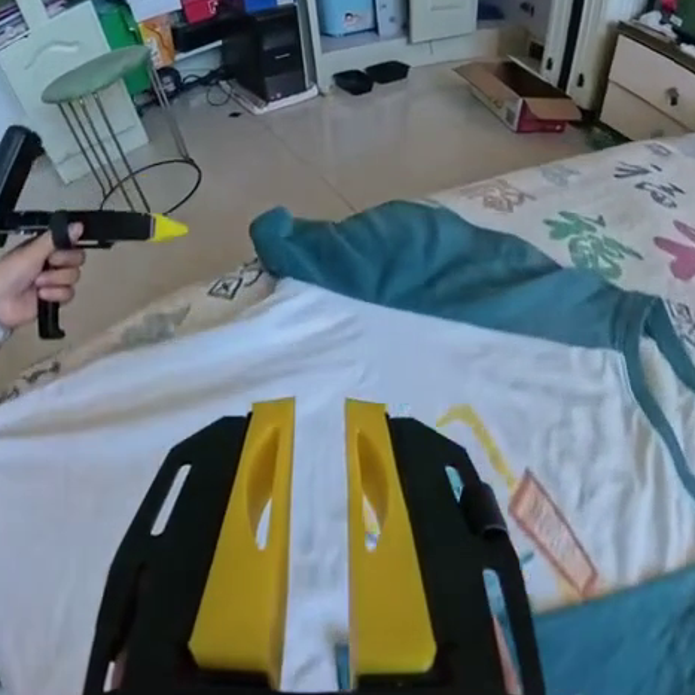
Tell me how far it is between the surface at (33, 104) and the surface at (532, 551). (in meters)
1.911 meters or so.

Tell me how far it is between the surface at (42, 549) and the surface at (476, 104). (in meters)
1.939 meters or so.

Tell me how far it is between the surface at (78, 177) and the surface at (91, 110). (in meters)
0.313 meters or so.

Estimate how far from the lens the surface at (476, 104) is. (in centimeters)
About 157.7 centimeters from the camera.

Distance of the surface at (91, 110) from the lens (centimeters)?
129.6 centimeters or so.

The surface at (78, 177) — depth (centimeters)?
Its depth is about 148.4 centimeters.

